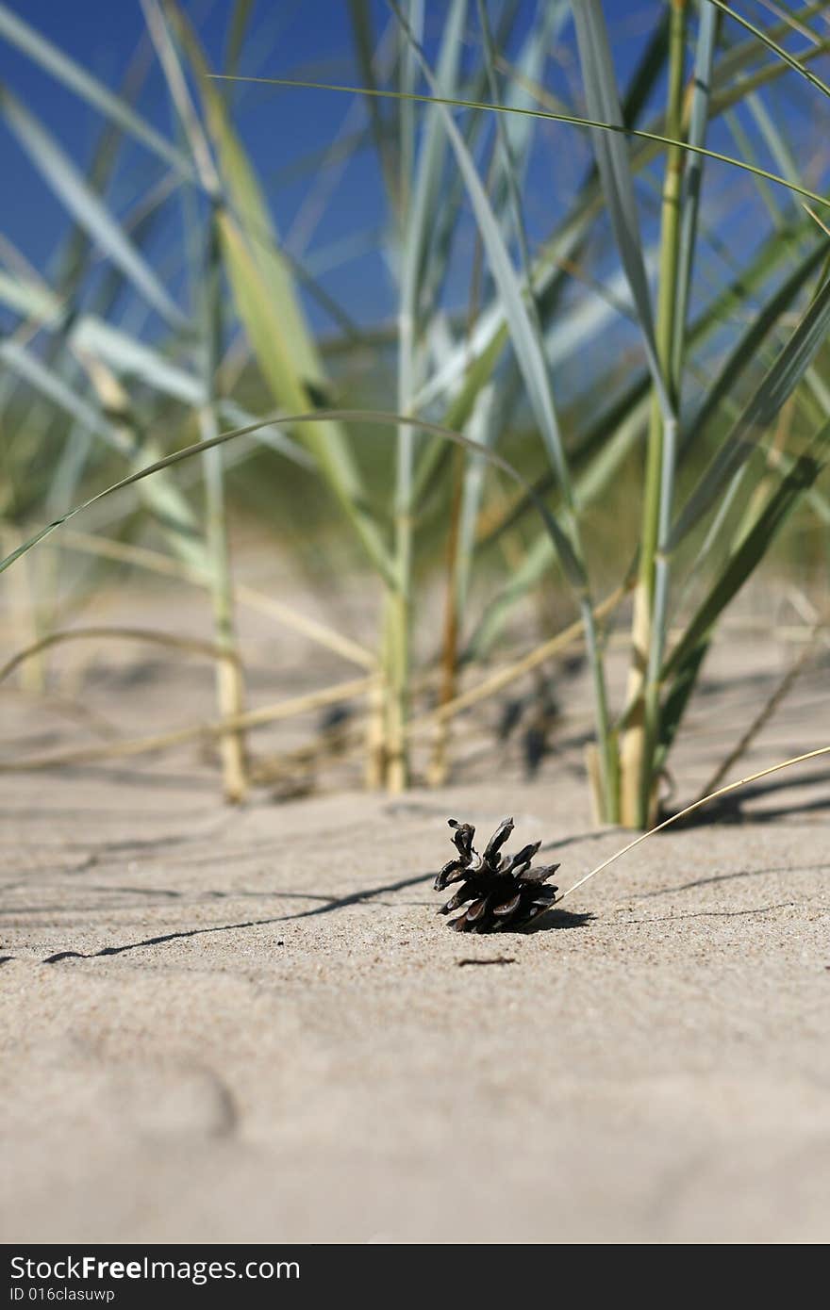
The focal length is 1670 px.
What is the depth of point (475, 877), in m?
0.57
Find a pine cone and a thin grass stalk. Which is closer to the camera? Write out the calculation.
Pine cone: at (494, 882), depth ≈ 57.1 cm
Thin grass stalk: at (221, 534), depth ≈ 88.0 cm
Comparison: 57.1 < 88.0
Answer: pine cone
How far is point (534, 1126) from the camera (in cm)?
43.2
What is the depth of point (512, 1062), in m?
0.46
